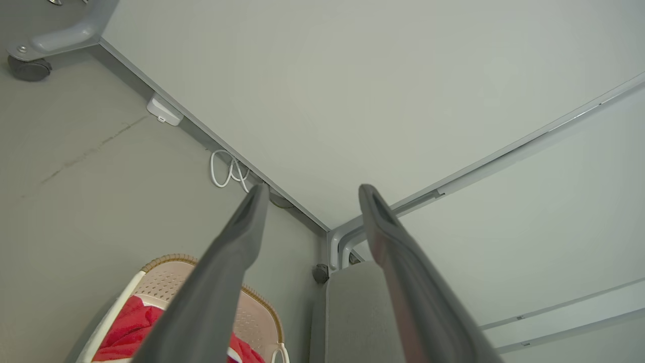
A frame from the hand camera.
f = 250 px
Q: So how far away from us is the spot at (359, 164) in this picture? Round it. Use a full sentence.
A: The camera sees the spot at (359, 164) at a depth of 78 centimetres.
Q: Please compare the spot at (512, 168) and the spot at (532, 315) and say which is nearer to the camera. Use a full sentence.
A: Between the spot at (532, 315) and the spot at (512, 168), the nearer to the camera turns out to be the spot at (512, 168).
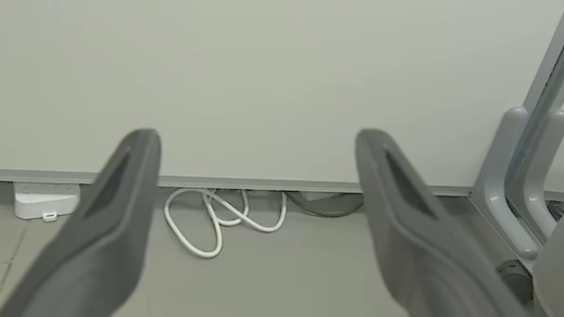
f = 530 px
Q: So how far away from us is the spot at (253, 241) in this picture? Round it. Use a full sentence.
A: The camera sees the spot at (253, 241) at a depth of 83 centimetres.
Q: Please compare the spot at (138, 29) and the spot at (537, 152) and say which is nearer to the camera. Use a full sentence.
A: Between the spot at (537, 152) and the spot at (138, 29), the nearer to the camera turns out to be the spot at (138, 29).
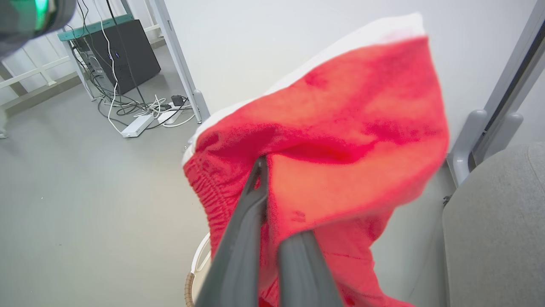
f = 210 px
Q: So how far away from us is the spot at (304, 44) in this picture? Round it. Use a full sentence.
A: The camera sees the spot at (304, 44) at a depth of 59 centimetres.
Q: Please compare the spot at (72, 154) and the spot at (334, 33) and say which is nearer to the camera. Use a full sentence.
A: Between the spot at (334, 33) and the spot at (72, 154), the nearer to the camera turns out to be the spot at (334, 33).
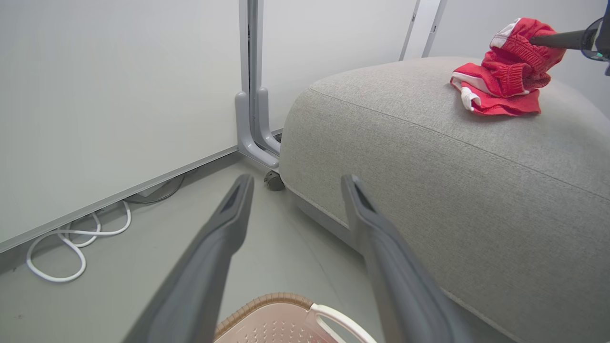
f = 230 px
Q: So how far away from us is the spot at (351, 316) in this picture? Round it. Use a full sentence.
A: The camera sees the spot at (351, 316) at a depth of 41 centimetres.
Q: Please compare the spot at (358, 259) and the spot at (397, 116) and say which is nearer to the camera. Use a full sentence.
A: Between the spot at (397, 116) and the spot at (358, 259), the nearer to the camera turns out to be the spot at (397, 116).
